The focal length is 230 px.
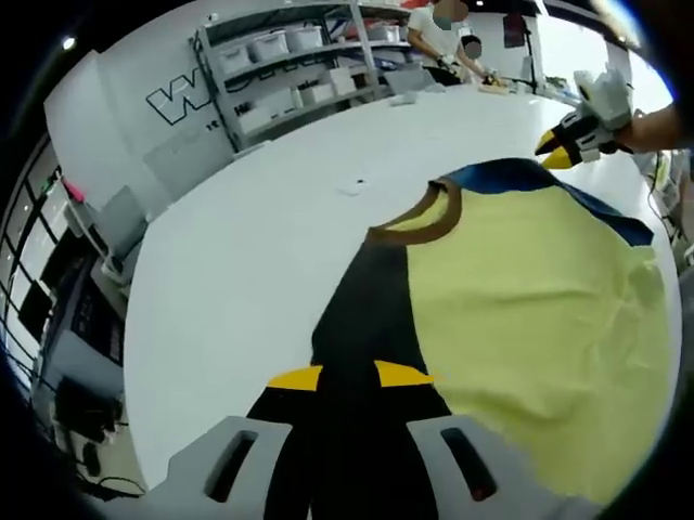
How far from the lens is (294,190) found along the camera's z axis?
380 millimetres

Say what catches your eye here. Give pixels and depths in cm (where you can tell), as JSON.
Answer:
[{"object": "brown collar", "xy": [416, 222], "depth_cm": 23.9}, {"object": "blue sleeve", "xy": [510, 173], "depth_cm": 24.3}, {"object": "person", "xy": [434, 27]}, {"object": "yellow shirt", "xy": [521, 293], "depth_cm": 15.7}, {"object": "white table", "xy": [240, 271], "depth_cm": 26.5}]

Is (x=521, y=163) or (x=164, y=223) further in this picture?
(x=164, y=223)

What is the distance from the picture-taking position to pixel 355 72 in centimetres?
210.1

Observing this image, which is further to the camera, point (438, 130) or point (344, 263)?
point (438, 130)

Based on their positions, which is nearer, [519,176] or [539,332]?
[539,332]

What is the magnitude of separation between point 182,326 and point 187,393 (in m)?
0.09

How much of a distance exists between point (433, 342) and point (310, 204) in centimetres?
25.7

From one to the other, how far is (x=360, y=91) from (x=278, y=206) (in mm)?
2269

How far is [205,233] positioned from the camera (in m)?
0.37

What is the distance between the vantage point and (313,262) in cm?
24.4

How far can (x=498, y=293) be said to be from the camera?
164 millimetres

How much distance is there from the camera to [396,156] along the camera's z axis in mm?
386

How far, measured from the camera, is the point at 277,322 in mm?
202

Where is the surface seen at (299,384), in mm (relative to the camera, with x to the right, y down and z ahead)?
(-22, 53, 86)

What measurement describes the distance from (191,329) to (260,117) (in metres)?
1.92

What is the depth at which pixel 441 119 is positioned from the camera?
1.714ft

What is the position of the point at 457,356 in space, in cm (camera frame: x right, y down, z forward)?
(7.4, 6.8, 14.0)
